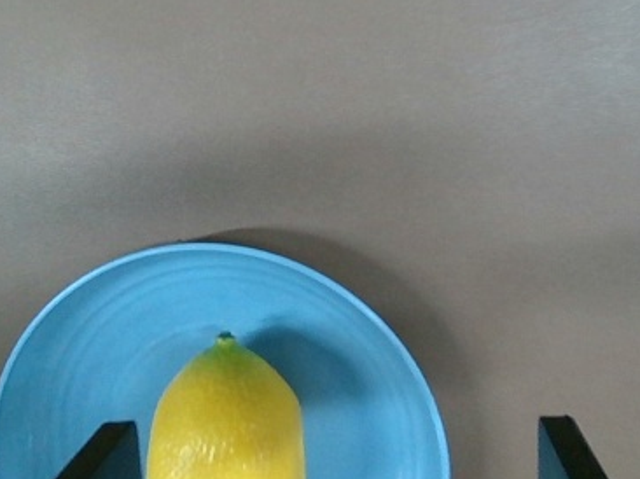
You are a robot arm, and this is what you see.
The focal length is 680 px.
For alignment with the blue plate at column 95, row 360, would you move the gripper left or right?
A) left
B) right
A)
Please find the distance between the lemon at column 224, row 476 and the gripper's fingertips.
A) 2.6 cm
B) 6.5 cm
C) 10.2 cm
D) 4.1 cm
C)
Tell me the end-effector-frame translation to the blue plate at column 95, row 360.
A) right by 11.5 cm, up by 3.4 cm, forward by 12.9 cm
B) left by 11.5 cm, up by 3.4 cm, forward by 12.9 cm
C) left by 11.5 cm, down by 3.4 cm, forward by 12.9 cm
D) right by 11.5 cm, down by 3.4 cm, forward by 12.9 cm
C)
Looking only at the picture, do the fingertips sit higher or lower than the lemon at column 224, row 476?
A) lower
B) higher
B)
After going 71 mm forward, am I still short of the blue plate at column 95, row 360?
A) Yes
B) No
A)
